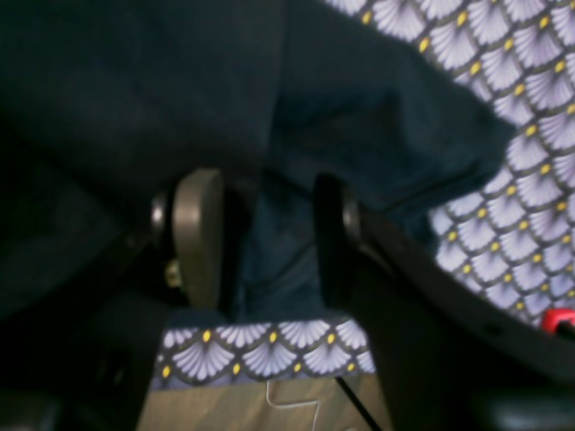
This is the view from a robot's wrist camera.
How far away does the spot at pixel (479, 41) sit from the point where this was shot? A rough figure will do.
Maybe 20 cm.

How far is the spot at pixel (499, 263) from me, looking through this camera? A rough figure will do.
That's 24 cm.

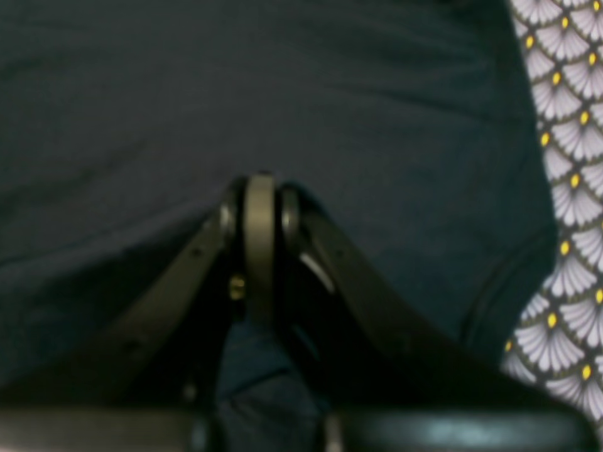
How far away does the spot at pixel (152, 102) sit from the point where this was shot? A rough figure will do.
Maybe 22 cm.

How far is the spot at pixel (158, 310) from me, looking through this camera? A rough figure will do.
That's 6 cm.

